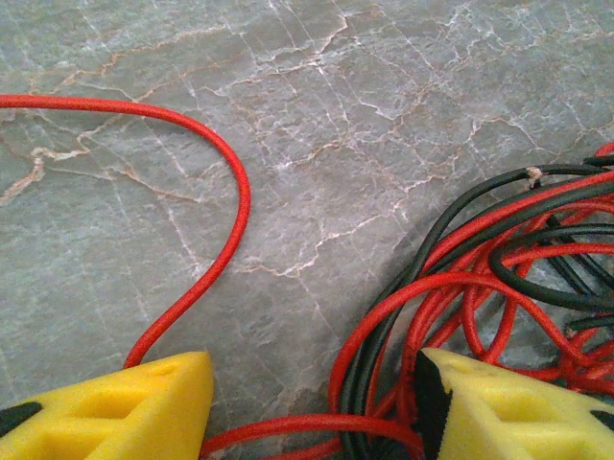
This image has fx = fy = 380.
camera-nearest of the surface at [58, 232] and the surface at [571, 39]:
The surface at [58, 232].
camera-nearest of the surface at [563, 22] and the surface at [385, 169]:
The surface at [385, 169].
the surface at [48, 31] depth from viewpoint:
0.111 m.
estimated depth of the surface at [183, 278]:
0.102 m.
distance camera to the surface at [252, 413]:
0.097 m.
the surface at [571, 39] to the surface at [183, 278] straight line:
0.170 m.
